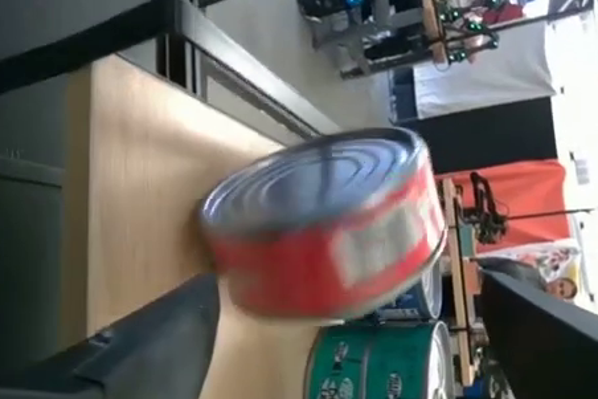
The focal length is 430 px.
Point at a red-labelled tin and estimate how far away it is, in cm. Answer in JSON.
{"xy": [323, 220], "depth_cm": 12.9}
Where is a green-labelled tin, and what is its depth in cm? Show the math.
Location: (335, 379)
Endpoints: (305, 393), (362, 395)
Apparent span = √((362 - 305)² + (395 - 393)²) = 57 px
True span ≈ 3.2 cm
Distance from the camera = focal length × true span / apparent span = 430 × 3.2 / 57 = 24.1 cm
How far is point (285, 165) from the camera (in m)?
0.164
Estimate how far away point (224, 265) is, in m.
0.149
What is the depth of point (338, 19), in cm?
287.8
